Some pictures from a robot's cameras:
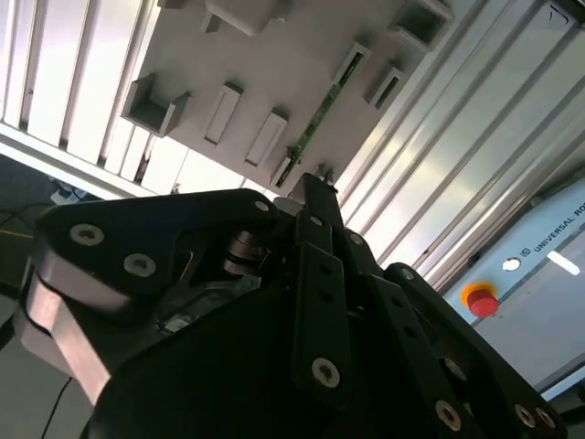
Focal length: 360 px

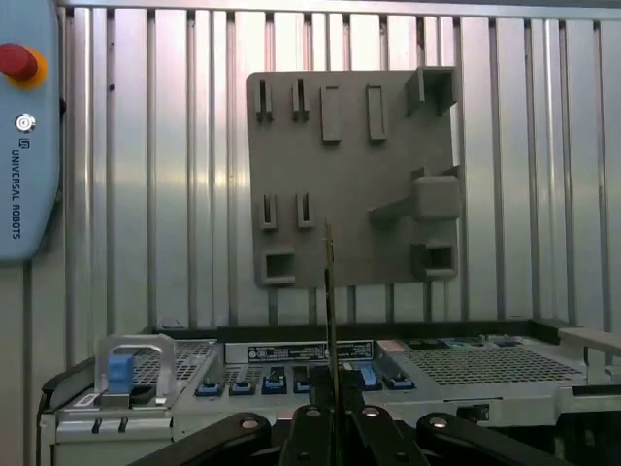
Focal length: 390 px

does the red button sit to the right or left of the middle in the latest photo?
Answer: Left
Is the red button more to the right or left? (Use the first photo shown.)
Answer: Right
